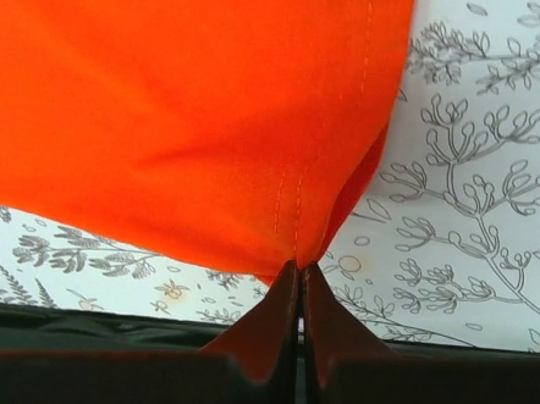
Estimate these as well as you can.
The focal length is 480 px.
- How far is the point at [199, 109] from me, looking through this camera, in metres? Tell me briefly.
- The estimated depth of the point at [199, 109] from the camera is 0.171m.
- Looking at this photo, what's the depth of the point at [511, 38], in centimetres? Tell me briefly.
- The depth of the point at [511, 38] is 12.7cm.
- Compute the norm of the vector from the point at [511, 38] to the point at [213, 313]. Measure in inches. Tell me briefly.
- Going straight from the point at [511, 38] to the point at [213, 313] covers 7.0in.
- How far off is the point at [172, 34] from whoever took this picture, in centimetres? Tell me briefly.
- The camera is separated from the point at [172, 34] by 15.8cm.
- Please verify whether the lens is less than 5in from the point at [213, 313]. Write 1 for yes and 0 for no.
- 0
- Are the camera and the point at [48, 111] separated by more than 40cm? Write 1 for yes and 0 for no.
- 0
